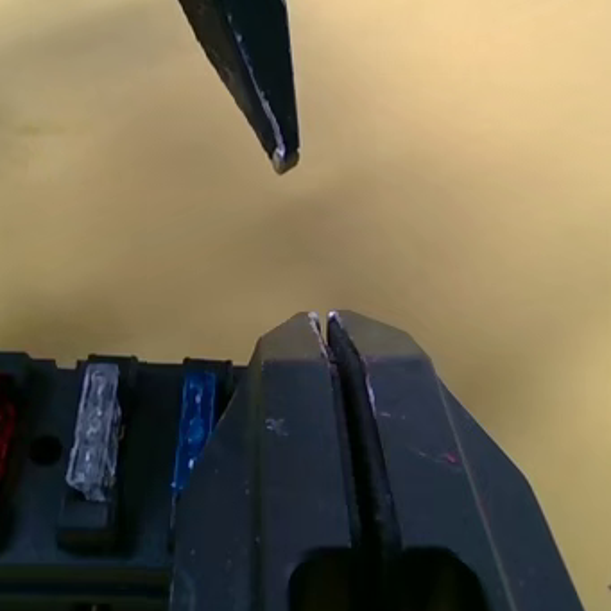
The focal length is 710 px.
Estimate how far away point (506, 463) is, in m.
0.068
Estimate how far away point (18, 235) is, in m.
0.164
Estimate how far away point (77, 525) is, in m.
0.089
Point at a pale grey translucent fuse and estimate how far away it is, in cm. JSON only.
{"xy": [92, 464], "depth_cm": 9.3}
